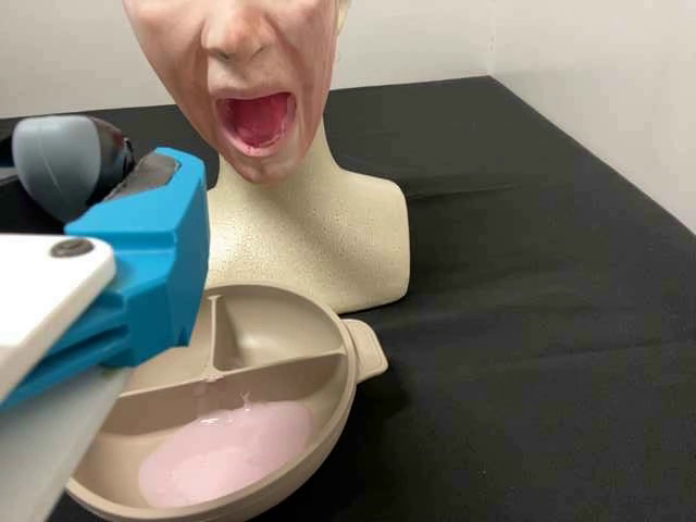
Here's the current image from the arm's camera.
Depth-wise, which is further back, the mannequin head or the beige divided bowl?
The farther one is the beige divided bowl.

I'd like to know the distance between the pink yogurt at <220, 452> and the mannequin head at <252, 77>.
Best guess: 0.215 m.

